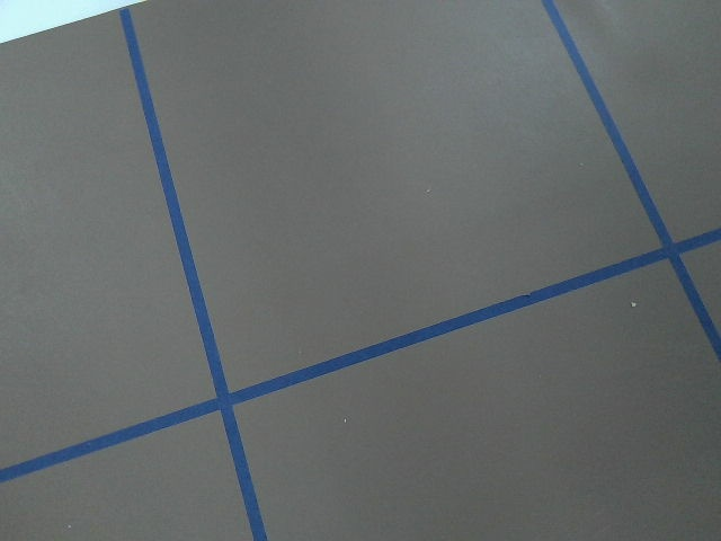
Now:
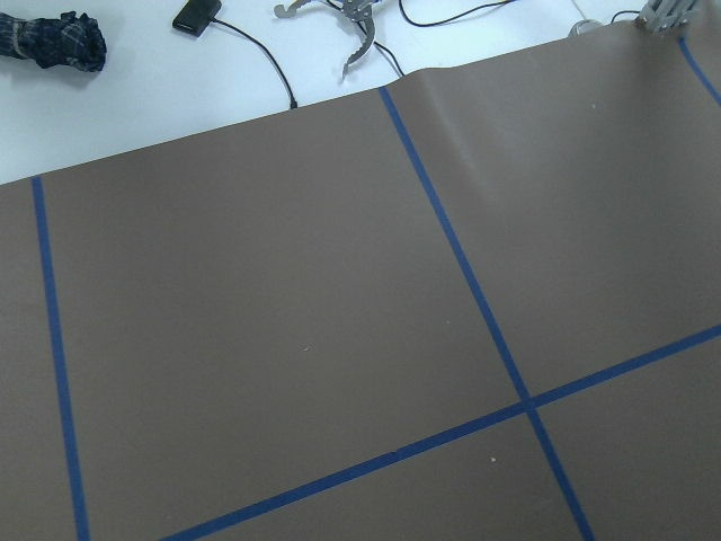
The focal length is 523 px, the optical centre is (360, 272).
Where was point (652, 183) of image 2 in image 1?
out of view
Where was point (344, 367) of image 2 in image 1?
[471, 210]
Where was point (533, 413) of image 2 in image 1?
[676, 259]
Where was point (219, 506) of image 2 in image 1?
[348, 343]
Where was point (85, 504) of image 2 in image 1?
[212, 338]
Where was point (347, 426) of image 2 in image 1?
[477, 268]
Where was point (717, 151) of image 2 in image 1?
out of view
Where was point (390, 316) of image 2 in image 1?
[519, 157]
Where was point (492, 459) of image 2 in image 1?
[633, 304]
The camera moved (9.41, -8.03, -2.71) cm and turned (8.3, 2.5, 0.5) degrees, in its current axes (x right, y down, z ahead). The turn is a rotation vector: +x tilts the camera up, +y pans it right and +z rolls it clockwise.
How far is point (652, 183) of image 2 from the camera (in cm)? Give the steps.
Same point in image 1: out of view, so can't triangulate
Depth by eye ≈ 60.2 cm
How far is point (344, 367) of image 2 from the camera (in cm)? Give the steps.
Same point in image 1: (471, 210)
Lens distortion: small
With the camera's turn undone = (471, 210) rotated by (-8.3, -2.5, -0.5) degrees = (446, 285)
Parallax in x = 446 - 344 = 102 px
Pixels from centre = 446 - 360 = 86 px
Depth = (focal length × move right - pixels from centre × move ahead) / parallax = (523 × 9.41 - 86 × (-2.71)) / 102 = (4921.43 - (-233.06)) / 102 = 5154.49 / 102 = 50.5 cm
